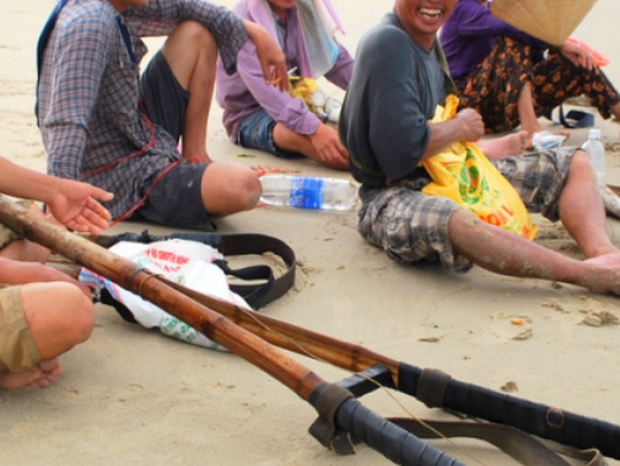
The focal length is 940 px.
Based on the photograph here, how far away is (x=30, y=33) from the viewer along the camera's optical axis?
9.11 metres

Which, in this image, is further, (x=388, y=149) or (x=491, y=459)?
(x=388, y=149)

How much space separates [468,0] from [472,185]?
2007 millimetres

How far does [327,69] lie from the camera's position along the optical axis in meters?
5.88

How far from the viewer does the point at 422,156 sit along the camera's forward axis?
12.2 ft

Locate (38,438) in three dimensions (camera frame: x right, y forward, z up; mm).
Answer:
(-715, 2606, -543)

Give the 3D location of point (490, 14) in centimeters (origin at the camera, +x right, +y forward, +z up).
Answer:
(108, 545, 131)

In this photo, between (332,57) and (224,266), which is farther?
(332,57)

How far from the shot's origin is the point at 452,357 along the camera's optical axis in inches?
122

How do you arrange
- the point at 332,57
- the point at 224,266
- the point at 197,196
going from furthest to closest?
the point at 332,57
the point at 197,196
the point at 224,266

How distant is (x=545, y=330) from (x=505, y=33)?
2621 millimetres

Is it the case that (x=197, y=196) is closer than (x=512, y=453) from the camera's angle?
No

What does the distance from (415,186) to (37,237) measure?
1.56 m

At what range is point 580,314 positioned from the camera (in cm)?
340

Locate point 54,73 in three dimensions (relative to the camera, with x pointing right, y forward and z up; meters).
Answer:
(-0.98, 3.71, 0.62)

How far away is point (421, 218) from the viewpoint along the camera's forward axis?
3.70 metres

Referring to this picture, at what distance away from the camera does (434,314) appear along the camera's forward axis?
11.4 feet

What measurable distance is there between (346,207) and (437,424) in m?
2.38

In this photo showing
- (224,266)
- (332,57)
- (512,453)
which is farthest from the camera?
(332,57)

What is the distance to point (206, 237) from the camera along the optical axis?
394 centimetres

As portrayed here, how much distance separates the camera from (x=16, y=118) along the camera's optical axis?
6.16 metres

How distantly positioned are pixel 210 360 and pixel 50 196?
73 centimetres

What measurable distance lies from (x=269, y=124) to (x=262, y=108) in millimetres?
183
